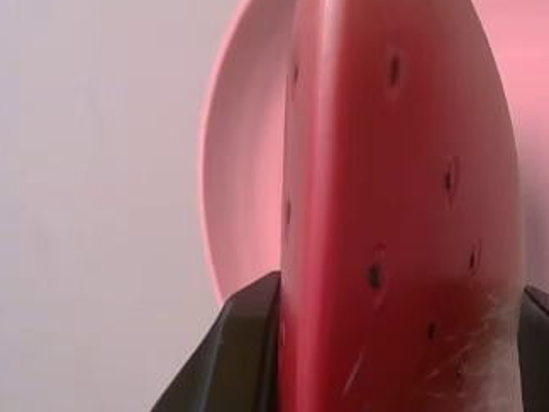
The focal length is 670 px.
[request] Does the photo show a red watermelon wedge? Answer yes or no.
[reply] yes
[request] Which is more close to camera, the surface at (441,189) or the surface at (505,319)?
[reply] surface at (441,189)
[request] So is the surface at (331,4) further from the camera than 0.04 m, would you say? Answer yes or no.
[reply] yes
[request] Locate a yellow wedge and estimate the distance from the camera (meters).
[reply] yellow wedge not visible
